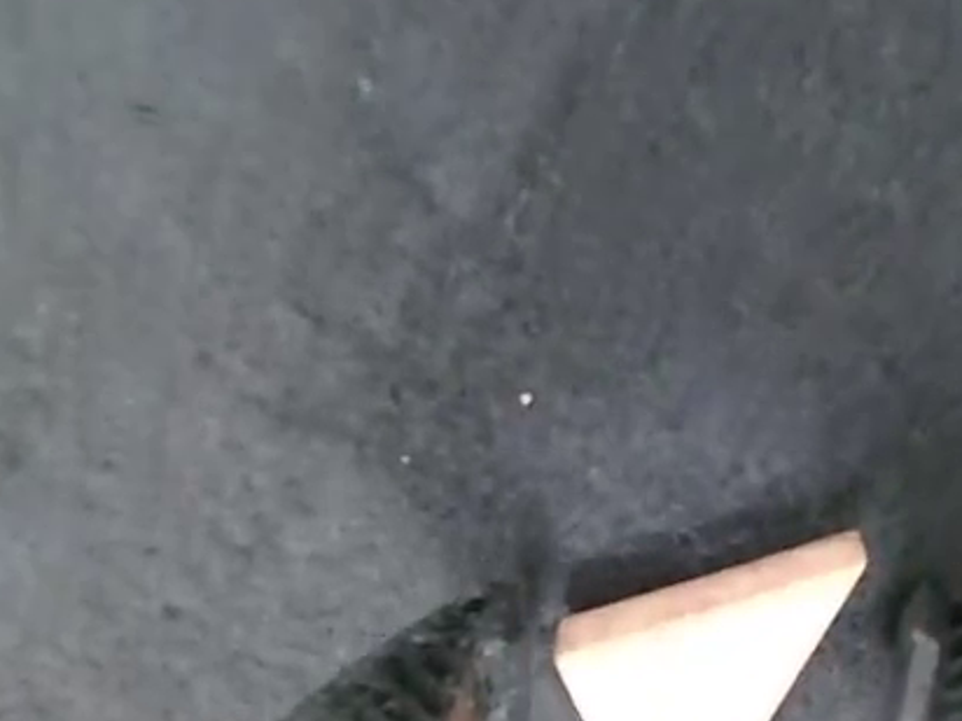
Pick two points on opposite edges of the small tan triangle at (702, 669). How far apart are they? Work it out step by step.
True size ≈ 2.2 cm
Edge pixels: (603, 607), (773, 714)
Size in the image = √((773 − 603)² + (714 − 607)²) = 201 px
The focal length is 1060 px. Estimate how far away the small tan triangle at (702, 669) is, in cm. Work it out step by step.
Distance from the camera = focal length × true size / size in the image = 1060 × 2.2 / 201 = 11.6 cm
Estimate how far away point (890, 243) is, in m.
0.099
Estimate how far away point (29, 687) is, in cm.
13.3
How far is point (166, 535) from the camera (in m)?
0.121
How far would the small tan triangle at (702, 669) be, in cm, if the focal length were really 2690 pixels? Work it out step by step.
Distance from the camera = focal length × true size / size in the image = 2690 × 2.2 / 201 = 29.4 cm
